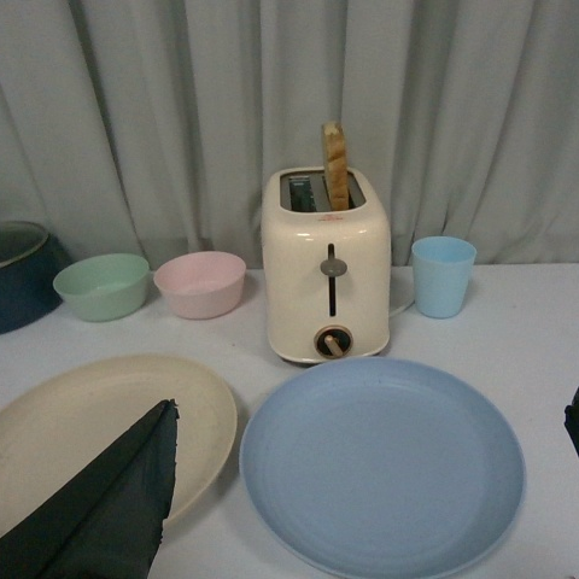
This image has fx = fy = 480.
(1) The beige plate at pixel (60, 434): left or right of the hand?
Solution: left
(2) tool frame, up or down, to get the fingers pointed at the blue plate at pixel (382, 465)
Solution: down
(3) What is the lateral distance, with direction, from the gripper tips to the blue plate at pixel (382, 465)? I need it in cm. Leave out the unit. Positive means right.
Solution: +4.9
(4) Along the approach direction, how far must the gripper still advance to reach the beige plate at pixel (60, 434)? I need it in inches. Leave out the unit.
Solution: 9.4
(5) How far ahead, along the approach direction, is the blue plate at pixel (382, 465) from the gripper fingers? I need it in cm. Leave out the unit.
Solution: 20.2
